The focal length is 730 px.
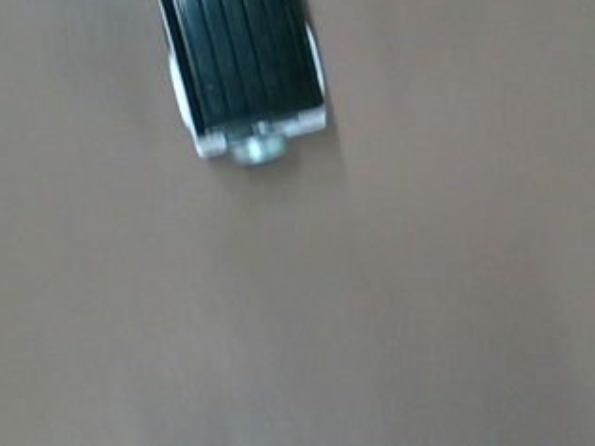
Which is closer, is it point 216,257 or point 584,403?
point 216,257

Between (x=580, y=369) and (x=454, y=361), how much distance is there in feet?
0.18

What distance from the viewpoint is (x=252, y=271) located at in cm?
29.4

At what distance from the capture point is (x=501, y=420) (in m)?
0.31

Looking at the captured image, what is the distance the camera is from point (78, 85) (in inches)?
10.88

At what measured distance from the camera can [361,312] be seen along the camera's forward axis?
0.30 metres

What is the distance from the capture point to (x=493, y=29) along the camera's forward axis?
28.8 centimetres

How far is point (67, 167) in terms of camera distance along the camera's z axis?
0.28 meters

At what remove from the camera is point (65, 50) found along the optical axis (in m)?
0.27

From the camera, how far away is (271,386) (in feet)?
0.99

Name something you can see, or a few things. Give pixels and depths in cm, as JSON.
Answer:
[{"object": "white jeep toy", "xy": [218, 53], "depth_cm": 24.8}]

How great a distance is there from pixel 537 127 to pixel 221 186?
130 millimetres

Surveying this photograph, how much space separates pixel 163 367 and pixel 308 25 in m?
0.15

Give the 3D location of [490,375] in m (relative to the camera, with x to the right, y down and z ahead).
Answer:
(0.081, 0.064, 0.311)

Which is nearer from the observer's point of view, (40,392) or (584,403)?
(40,392)

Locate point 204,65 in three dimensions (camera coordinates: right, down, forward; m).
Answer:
(-0.031, -0.054, 0.248)

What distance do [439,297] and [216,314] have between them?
91 millimetres

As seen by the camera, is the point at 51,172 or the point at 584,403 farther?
the point at 584,403
